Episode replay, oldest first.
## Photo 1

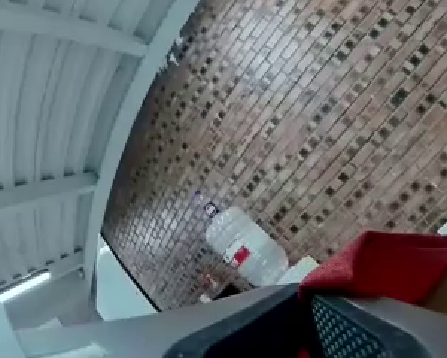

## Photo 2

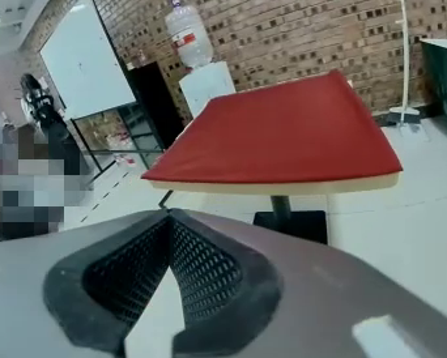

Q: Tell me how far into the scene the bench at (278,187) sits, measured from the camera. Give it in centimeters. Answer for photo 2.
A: 43.1
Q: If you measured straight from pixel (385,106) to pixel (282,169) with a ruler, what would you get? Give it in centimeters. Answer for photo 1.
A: 63.8
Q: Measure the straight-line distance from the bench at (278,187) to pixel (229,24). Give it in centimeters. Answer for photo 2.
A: 140.6
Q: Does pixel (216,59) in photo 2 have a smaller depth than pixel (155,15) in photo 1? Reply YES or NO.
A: YES.
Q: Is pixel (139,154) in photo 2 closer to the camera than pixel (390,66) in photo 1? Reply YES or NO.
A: NO.
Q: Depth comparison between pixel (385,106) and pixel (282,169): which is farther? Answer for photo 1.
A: pixel (282,169)
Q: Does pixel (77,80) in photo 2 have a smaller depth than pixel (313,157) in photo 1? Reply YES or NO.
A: NO.
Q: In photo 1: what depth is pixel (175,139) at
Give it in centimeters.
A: 167.8
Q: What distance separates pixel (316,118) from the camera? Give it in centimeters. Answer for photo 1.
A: 106.3
